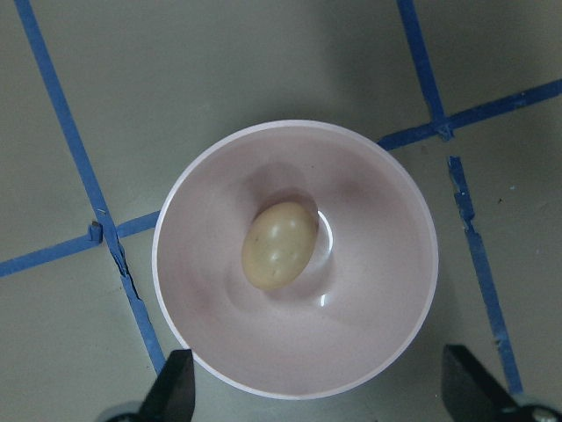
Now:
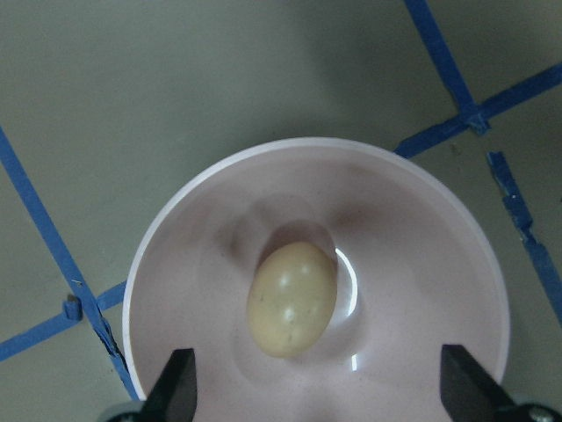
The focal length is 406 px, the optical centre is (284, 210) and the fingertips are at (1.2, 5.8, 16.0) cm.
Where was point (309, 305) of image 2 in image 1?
[292, 251]
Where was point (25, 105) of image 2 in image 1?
[79, 56]
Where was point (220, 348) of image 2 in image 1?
[217, 277]
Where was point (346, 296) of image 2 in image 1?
[321, 251]
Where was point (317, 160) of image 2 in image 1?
[317, 140]
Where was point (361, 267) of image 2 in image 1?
[336, 230]
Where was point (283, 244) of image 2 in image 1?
[278, 202]
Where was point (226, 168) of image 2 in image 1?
[248, 135]
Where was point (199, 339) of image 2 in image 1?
[202, 267]
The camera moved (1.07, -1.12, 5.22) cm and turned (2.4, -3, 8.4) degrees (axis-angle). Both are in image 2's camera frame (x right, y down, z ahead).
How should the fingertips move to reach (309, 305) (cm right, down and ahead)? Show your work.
Match in image 1: (292, 251)
Lens distortion: small
Without the rotation = (292, 251) rotated by (-2.4, 3, -8.4) degrees = (321, 265)
Parallax in y = 265 − 305 = -40 px
Pixels from centre = 265 − 210 = 55 px
Depth = (focal length × move down − pixels from centre × move ahead) / parallax = (406 × (-1.12) − 55 × 5.22) / (-40) = (-454.72 − 287.1) / (-40) = -741.82 / (-40) = 18.5 cm
Right of the camera = (x − centre x) × depth / focal length = (309 − 284) × 18.5 / 406 = 1.1 cm
Down from the camera = (y − centre y) × depth / focal length = (305 − 210) × 18.5 / 406 = 4.3 cm
From the fingertips = (right, down, depth) − fingertips = (1.1, 4.3, 18.5) − (1.2, 5.8, 16.0) = (-0.1, -1.5, 2.5) cm
Between the fingers? no
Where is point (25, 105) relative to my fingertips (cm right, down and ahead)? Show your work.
Match in image 1: (79, 56)
Lens distortion: small
Without the rotation = (79, 56) rotated by (-2.4, 3, -8.4) degrees = (89, 107)
Parallax in x = 89 − 25 = 64 px
Pixels from centre = 89 − 284 = -195 px
Depth = (focal length × move right − pixels from centre × move ahead) / parallax = (406 × 1.07 − (-195) × 5.22) / 64 = (434.42 − (-1017.9)) / 64 = 1452.32 / 64 = 22.7 cm
Right of the camera = (x − centre x) × depth / focal length = (25 − 284) × 22.7 / 406 = -14.5 cm
Down from the camera = (y − centre y) × depth / focal length = (105 − 210) × 22.7 / 406 = -5.9 cm
From the fingertips = (right, down, depth) − fingertips = (-14.5, -5.9, 22.7) − (1.2, 5.8, 16.0) = (-15.7, -11.7, 6.7) cm
Between the fingers? no
